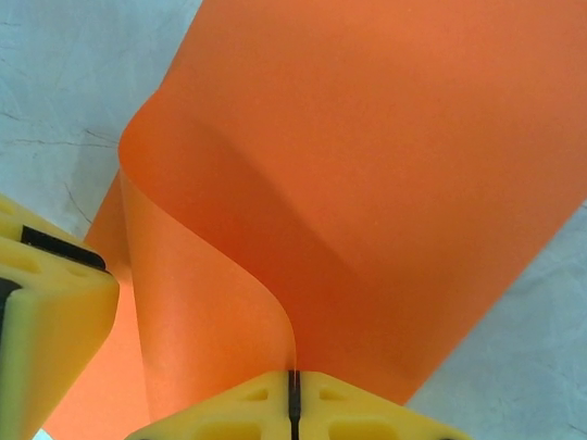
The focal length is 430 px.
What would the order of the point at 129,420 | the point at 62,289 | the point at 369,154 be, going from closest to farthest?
the point at 62,289 → the point at 369,154 → the point at 129,420

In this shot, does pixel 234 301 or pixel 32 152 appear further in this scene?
pixel 32 152

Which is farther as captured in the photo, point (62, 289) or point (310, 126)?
point (310, 126)

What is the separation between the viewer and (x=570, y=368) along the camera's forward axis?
0.088 metres

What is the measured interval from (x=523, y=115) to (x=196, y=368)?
0.304ft

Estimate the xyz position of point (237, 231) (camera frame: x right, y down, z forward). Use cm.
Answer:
(-1.4, 0.3, 10.7)

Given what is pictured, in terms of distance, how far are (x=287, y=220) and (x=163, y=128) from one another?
41mm

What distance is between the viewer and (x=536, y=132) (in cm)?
8.6

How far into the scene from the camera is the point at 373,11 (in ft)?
0.306

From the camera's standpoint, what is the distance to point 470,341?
93 mm

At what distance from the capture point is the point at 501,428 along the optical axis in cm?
9.3

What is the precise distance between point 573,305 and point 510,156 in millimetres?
33

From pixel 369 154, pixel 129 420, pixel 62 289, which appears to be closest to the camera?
pixel 62 289

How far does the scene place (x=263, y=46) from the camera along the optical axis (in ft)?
0.333

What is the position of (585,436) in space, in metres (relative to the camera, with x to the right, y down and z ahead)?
(0.061, 0.045, 0.088)

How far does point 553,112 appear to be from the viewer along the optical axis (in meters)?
0.085

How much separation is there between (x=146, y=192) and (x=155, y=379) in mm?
50

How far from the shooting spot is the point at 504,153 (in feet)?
0.289

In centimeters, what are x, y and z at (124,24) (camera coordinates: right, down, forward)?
(-4.4, -5.1, 11.3)

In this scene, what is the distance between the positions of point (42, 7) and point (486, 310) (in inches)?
5.52

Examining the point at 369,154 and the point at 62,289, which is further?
the point at 369,154

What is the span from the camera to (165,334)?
0.106 meters

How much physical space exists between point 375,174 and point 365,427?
0.172ft
